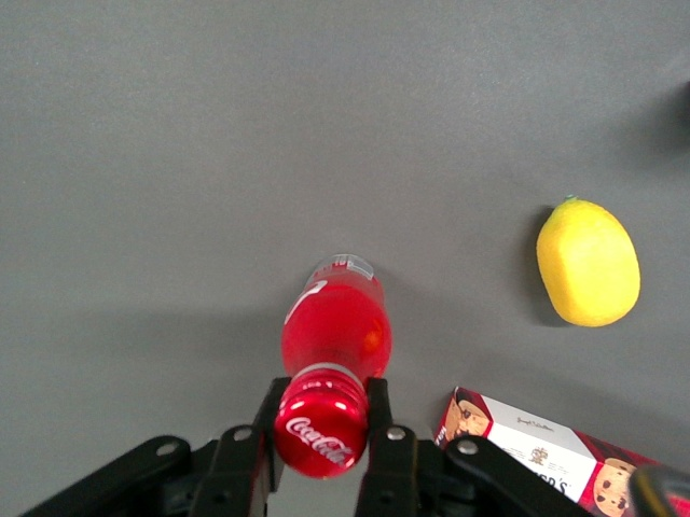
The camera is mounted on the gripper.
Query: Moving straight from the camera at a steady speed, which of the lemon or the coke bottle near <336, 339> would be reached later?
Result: the lemon
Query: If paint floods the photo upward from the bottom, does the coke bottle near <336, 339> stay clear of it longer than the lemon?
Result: no
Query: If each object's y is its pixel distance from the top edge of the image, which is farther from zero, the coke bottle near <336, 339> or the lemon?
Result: the coke bottle
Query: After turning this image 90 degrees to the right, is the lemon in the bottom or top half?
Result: bottom
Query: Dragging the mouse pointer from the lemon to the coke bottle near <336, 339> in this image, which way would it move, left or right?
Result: left
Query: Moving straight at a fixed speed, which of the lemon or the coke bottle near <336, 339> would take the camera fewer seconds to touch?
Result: the coke bottle
